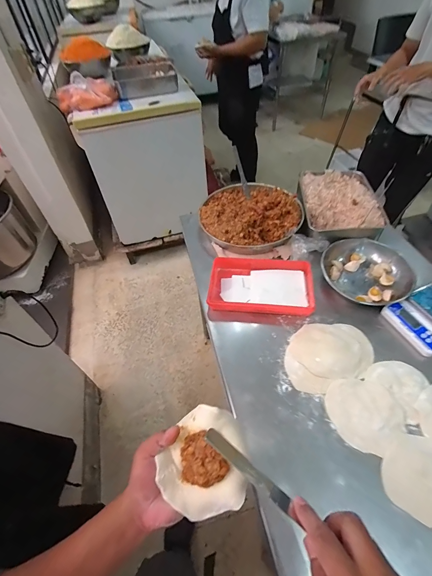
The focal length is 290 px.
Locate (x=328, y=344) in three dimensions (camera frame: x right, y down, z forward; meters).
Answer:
(0.269, 0.137, 0.700)

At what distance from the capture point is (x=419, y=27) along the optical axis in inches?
49.05

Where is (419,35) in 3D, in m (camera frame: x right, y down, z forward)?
(0.884, -1.094, 1.265)

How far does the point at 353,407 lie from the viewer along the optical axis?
2.057ft

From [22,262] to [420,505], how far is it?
7.536 feet

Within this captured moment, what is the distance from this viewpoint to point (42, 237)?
81.39 inches

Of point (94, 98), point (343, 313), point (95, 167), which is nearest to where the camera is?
point (343, 313)

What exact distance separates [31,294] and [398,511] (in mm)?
2221

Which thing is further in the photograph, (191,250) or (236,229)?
(191,250)

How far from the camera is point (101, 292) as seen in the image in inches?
81.54

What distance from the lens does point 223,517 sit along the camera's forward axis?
120.8 centimetres

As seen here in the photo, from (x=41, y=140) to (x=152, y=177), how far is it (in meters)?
0.650

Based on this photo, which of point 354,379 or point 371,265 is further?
point 371,265

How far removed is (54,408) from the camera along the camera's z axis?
107.5 cm

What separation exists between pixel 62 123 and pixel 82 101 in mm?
599

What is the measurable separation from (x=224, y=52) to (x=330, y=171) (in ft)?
4.241

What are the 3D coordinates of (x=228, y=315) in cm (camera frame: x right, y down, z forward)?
(3.6, 7.7, 82.4)

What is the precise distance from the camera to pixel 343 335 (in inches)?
29.27

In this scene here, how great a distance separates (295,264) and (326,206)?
0.252m

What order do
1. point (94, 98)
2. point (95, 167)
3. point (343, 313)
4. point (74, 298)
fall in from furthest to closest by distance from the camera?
point (74, 298) > point (95, 167) > point (94, 98) > point (343, 313)

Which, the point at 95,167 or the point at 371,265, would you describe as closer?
the point at 371,265

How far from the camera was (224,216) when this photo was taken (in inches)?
38.84

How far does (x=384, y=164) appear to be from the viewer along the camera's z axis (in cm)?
156.6
